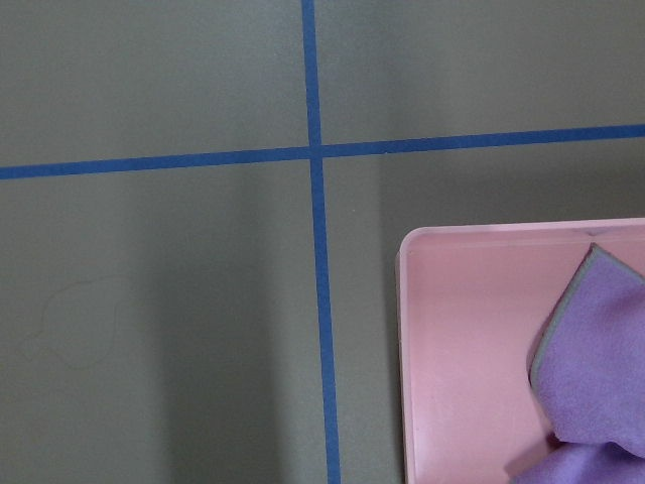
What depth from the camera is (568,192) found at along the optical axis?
365 millimetres

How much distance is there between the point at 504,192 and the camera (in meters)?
0.367

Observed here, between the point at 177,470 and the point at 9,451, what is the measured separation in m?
0.139

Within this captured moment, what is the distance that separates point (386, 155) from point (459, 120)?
0.209 feet

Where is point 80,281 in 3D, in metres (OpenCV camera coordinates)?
(-0.197, 0.033, 0.377)

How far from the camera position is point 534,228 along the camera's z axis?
0.265 meters

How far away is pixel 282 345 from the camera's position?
1.213 feet

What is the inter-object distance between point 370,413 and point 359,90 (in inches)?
10.11

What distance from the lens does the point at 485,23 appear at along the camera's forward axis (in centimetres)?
37.1

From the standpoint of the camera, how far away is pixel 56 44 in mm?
384

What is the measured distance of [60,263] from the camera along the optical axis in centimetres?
37.8

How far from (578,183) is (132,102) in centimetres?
36.3

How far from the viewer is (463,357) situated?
1.182 feet

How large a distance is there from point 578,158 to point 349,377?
0.818 ft

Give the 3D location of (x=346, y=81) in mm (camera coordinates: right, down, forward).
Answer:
(18, -128, 374)

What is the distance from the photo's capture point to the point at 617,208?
1.192 ft

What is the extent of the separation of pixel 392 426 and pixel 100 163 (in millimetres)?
314

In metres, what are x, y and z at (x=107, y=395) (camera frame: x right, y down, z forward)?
(-0.173, 0.124, 0.373)
